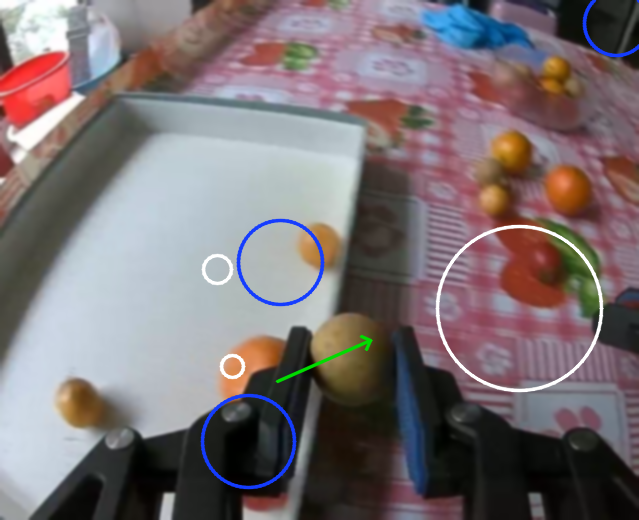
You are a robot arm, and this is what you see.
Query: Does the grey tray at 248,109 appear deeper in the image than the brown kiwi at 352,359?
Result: yes
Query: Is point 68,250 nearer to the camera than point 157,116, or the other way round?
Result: point 68,250
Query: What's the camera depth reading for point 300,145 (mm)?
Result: 272
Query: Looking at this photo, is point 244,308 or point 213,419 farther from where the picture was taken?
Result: point 244,308
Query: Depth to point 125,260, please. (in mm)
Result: 209
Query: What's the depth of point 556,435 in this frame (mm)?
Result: 153
